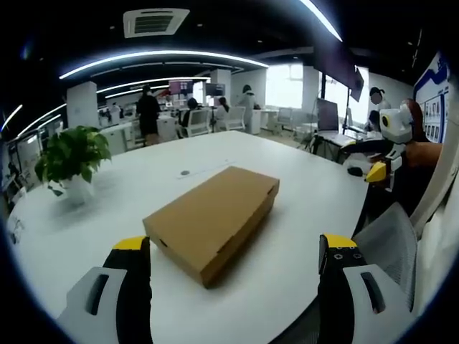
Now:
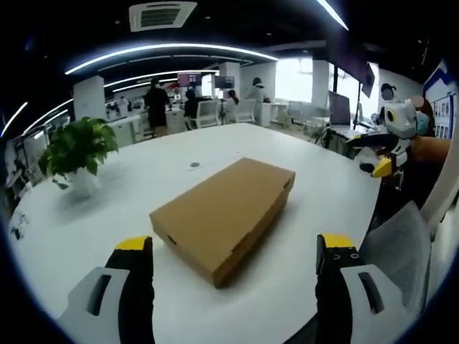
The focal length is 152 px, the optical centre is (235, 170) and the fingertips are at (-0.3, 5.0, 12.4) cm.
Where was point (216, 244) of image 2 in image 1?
[202, 246]
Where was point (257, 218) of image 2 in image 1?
[240, 224]
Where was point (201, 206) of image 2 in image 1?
[190, 212]
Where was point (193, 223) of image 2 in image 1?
[182, 228]
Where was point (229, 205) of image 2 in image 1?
[215, 211]
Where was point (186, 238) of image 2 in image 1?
[176, 242]
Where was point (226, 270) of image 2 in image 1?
[213, 270]
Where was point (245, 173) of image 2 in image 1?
[231, 181]
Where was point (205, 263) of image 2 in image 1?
[192, 263]
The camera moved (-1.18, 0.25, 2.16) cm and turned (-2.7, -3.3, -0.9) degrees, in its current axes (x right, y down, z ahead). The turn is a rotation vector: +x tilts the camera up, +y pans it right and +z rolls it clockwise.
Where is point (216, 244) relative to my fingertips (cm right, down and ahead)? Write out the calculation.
Same point in image 1: (202, 246)
Lens distortion: too large to triangulate
Depth by eye ≈ 18.7 cm
Right of the camera ≈ -2.6 cm
Down from the camera ≈ 9.9 cm
From the fingertips = (right, down, depth) − fingertips = (-2.6, 9.9, 18.7) − (-0.3, 5.0, 12.4) = (-2.3, 4.9, 6.3) cm
Between the fingers? no
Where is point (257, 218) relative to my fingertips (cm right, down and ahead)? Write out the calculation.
Same point in image 1: (240, 224)
Lens distortion: small
With the camera's turn undone = (240, 224) rotated by (2.7, 3.3, 0.9) degrees = (248, 216)
Disparity in x = 248 − 257 = -9 px, too small to triangulate
Depth by eye ≈ 22.9 cm
Right of the camera ≈ 3.5 cm
Down from the camera ≈ 7.6 cm
From the fingertips = (right, down, depth) − fingertips = (3.5, 7.6, 22.9) − (-0.3, 5.0, 12.4) = (3.8, 2.6, 10.5) cm
Between the fingers? no
